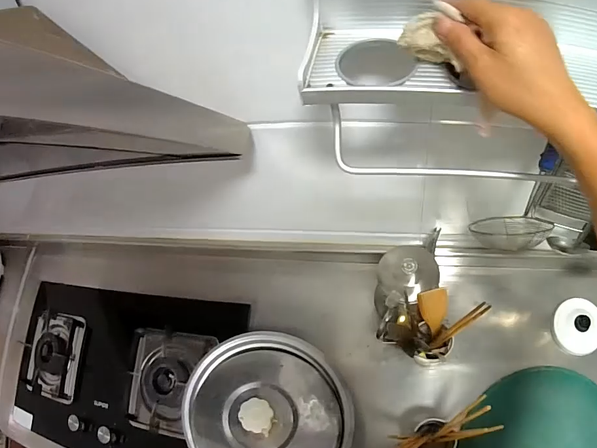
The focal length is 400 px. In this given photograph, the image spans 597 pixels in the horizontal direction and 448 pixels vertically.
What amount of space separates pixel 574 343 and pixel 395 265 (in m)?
0.43

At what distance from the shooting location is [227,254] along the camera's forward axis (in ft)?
2.74

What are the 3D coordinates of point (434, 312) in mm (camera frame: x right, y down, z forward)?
(218, 144, 615)

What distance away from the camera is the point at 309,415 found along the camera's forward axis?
54.2 centimetres

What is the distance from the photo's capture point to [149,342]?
0.84 meters

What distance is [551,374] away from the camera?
634mm

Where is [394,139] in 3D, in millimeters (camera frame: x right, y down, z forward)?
(128, -116, 532)

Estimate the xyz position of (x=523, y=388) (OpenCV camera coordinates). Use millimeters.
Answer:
(417, 319, 636)

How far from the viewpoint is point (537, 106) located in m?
0.23

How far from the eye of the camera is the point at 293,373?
63.8 cm

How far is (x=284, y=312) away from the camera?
0.85 m

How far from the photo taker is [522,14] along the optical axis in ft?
0.75

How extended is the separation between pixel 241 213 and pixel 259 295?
8.22 inches

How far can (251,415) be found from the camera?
532 millimetres
